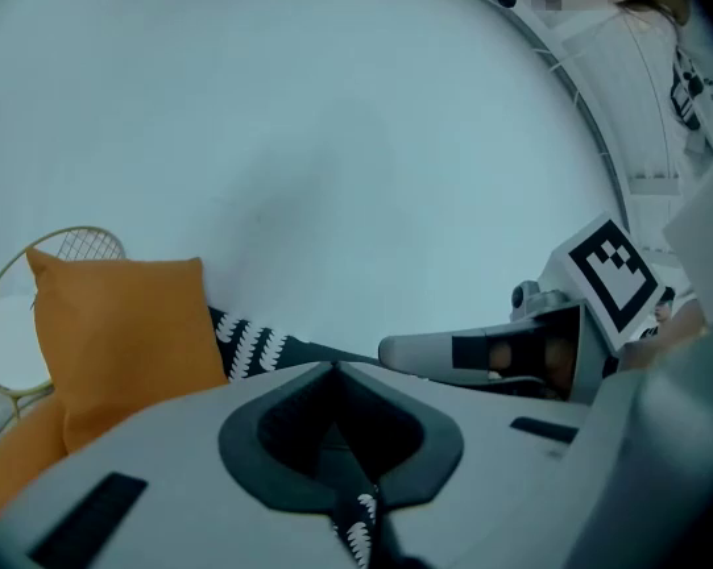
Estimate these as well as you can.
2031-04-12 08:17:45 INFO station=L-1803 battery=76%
Along the viewing direction, how far away is the spot at pixel (320, 162)? No need to be exact. Say it as you would aloud.

Forty-seven centimetres

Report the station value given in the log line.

The station value is L-1803.

Need depth of the pale wall at (306, 90) from the camera. No need to be exact. Say it as you would aloud.

Forty centimetres

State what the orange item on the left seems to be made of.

It seems to be made of fabric.

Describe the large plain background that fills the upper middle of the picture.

It is a smooth, pale bluish surface that looks like a wall.

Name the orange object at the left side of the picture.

A cushion

Now determine: the spot at pixel (170, 387) or the spot at pixel (450, 196), which is farther from the camera?

The spot at pixel (450, 196)

